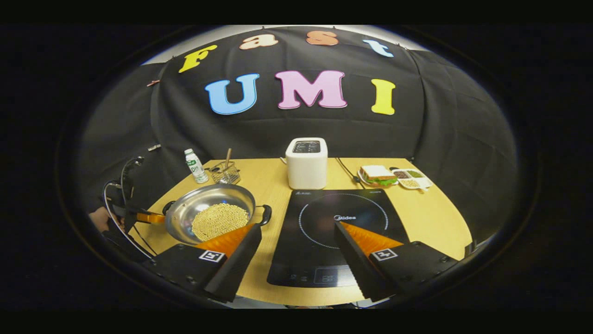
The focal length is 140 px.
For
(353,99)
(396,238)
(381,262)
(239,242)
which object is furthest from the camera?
(353,99)

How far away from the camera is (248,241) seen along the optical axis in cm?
10.1

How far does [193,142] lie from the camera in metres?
0.743

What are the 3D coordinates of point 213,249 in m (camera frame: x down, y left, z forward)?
(0.062, 0.064, 0.077)

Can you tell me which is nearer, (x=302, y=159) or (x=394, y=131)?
(x=302, y=159)

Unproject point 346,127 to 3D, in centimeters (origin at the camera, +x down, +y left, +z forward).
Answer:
(-30.8, -26.6, 67.7)

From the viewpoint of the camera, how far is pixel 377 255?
6.4cm

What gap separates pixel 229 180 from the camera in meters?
0.481

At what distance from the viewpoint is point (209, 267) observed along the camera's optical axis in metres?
0.048

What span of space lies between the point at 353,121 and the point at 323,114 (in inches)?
6.60

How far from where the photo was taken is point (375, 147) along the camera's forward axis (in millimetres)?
728

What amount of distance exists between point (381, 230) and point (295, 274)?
19.4cm

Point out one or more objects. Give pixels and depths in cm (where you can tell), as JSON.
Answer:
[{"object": "sandwich plate", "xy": [377, 175], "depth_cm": 39.3}, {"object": "small sectioned dish", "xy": [409, 175]}, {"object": "cooktop", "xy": [324, 208]}, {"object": "pot", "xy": [199, 208], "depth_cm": 33.1}]

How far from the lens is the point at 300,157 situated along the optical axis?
0.376 metres

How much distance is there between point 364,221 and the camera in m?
0.264

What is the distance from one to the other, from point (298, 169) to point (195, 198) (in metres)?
0.345

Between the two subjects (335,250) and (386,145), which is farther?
(386,145)

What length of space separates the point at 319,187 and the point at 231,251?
0.379m
